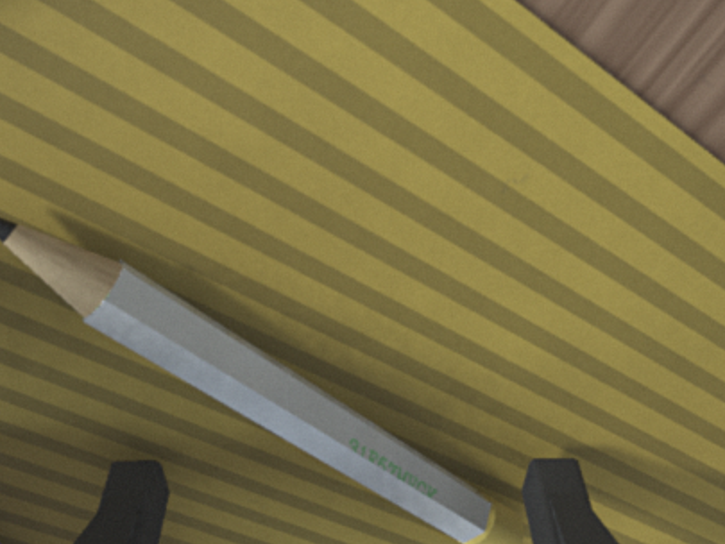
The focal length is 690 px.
the pencil located at <260, 387> distance to camera (centimetres) = 10
the point at <493, 24> distance to camera (centimetres) = 8
the point at <389, 306> distance to camera (centimetres) = 11
the point at <416, 77> distance to camera (centimetres) = 8
